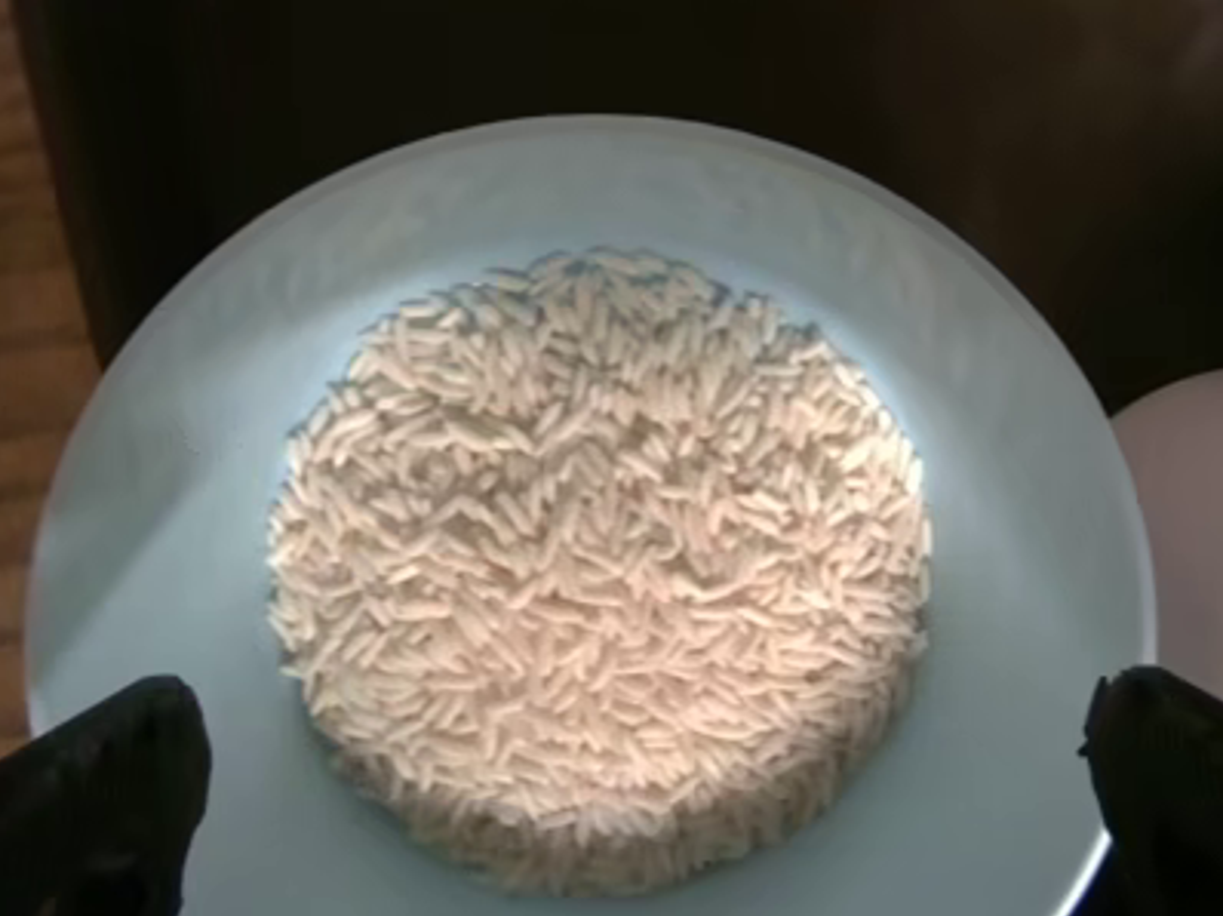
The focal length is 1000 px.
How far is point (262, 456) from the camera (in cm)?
13.0
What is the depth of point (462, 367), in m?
0.133
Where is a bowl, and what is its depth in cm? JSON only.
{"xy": [957, 834], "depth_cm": 12.7}
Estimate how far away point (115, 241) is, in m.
0.140
